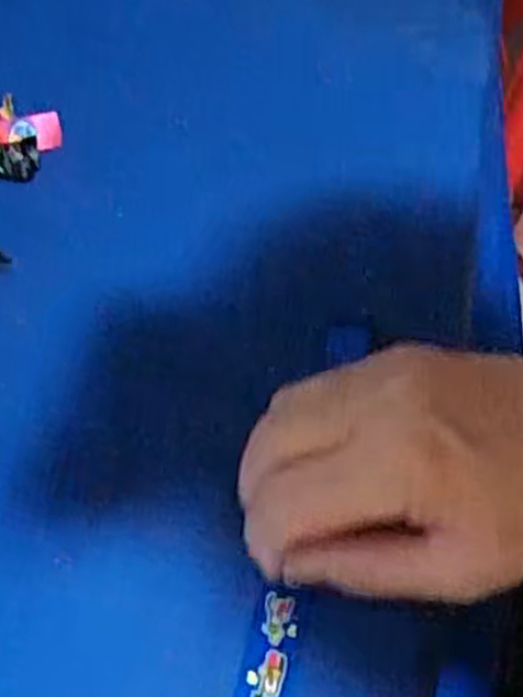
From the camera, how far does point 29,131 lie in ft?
1.539

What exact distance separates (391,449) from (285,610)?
8.8 centimetres

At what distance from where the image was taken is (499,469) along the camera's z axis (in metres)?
0.289

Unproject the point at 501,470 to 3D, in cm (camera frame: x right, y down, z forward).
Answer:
(7.9, 4.0, 29.0)

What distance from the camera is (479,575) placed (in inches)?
11.71

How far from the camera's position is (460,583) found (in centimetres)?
29.9

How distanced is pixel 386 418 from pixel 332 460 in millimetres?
23

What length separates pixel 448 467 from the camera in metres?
0.284

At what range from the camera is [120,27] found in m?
0.660

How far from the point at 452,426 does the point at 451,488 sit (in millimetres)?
21

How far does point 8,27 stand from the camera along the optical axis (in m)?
0.681

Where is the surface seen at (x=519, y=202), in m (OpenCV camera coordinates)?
(0.400, -0.228, 1.358)

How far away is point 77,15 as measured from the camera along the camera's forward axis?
657 millimetres

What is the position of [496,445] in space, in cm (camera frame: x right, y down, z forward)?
(7.8, 3.2, 29.2)

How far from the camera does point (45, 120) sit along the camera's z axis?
47.0 centimetres

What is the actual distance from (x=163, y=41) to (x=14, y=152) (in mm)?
264
